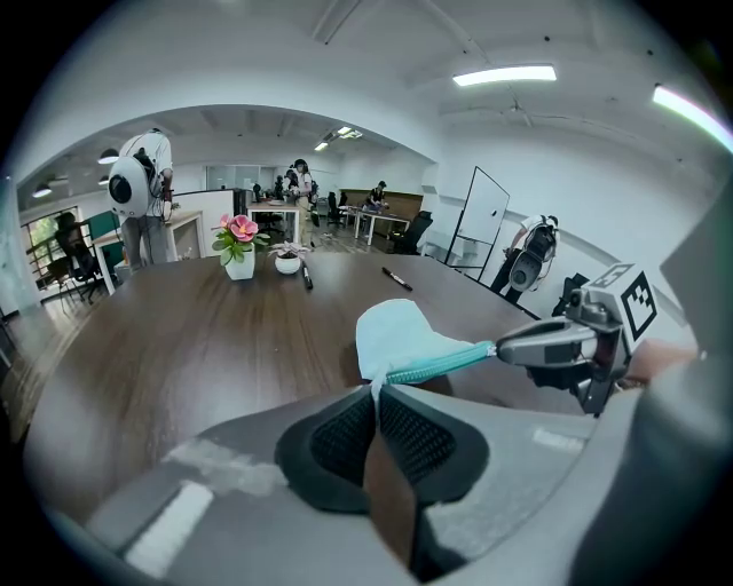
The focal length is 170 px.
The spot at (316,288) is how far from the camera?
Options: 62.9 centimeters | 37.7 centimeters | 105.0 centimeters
37.7 centimeters
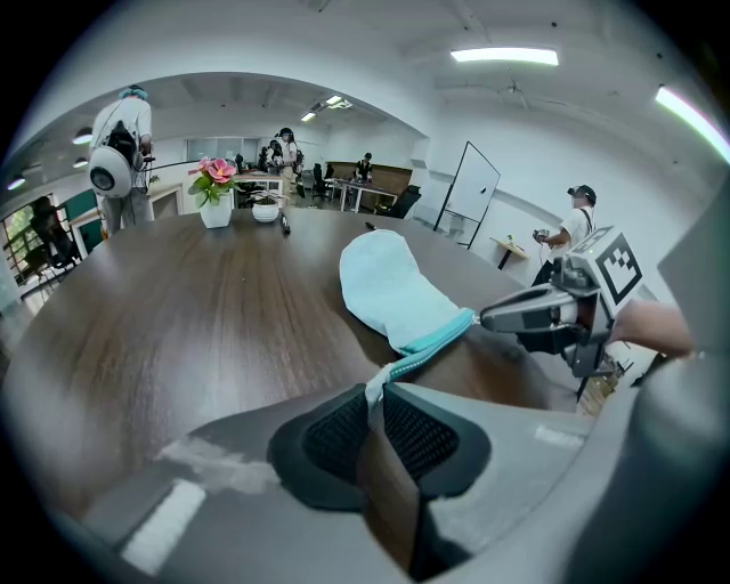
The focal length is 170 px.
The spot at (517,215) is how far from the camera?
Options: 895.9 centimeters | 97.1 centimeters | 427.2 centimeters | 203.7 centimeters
203.7 centimeters
